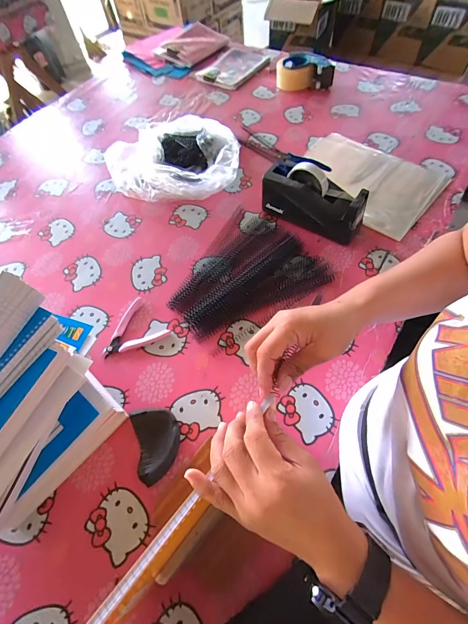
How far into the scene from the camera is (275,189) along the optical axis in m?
0.602

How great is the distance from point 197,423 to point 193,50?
124.4 centimetres

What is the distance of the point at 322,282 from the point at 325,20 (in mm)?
1877

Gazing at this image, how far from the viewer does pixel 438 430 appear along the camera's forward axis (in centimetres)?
22.7

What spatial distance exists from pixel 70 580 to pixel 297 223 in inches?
26.74

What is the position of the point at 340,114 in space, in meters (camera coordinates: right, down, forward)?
(0.294, -0.543, 0.833)

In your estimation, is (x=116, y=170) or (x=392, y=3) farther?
(x=392, y=3)

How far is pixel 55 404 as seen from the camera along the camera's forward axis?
0.397 m

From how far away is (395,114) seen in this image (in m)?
0.817

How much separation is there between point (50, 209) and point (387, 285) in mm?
764

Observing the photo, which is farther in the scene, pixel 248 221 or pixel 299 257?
pixel 248 221

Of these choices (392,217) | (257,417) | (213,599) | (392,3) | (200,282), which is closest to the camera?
(257,417)

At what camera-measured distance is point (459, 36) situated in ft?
5.196

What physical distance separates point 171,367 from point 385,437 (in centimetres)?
33.6

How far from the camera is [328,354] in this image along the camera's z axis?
0.925 feet

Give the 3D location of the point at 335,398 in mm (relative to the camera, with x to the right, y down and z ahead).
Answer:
(158, 136, 474)

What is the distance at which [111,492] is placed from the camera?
43.2cm

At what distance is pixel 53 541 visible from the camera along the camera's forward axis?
0.410 meters

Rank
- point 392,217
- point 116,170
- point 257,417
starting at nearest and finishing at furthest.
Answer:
point 257,417, point 392,217, point 116,170

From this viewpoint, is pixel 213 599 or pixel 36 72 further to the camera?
pixel 36 72

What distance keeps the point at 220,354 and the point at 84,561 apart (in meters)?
0.331

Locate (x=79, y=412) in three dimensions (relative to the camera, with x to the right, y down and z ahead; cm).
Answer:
(-22.1, 14.4, 43.2)

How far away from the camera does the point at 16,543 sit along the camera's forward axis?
411 mm
